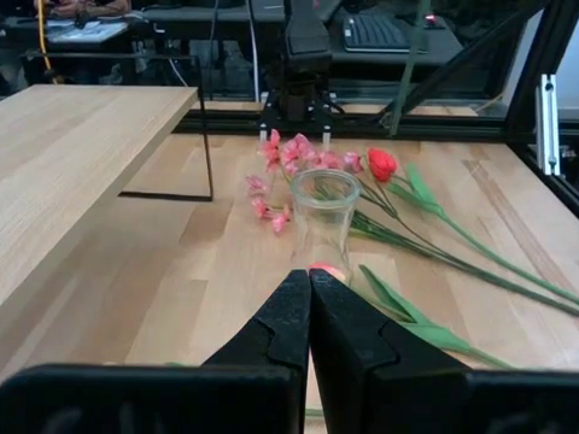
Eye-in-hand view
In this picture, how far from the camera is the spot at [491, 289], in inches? About 15.3in.
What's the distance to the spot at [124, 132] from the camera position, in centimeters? About 31.8cm.
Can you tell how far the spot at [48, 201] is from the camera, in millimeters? About 227mm.
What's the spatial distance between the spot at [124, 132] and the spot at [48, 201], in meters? About 0.110m.
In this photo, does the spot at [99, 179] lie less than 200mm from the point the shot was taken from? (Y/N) N.
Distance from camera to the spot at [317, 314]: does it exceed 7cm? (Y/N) Y.
